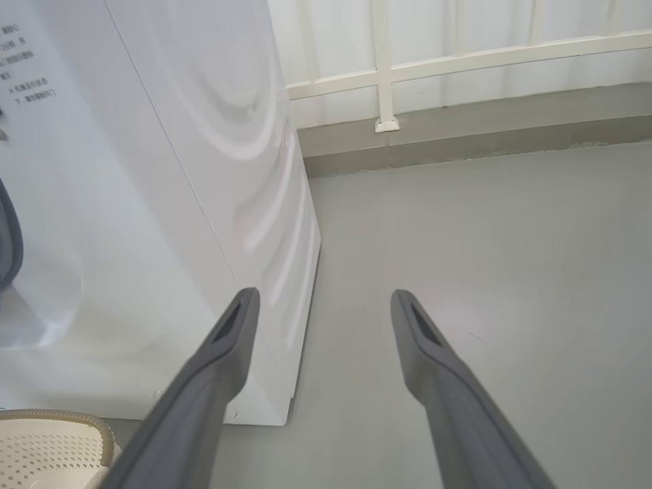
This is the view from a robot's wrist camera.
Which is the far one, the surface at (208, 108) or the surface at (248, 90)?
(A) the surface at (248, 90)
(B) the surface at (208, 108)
(A)
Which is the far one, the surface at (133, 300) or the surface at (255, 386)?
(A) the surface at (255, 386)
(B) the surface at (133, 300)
(A)
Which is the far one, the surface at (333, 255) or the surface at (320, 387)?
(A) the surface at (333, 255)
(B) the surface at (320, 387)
(A)
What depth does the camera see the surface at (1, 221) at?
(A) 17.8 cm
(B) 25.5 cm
(B)
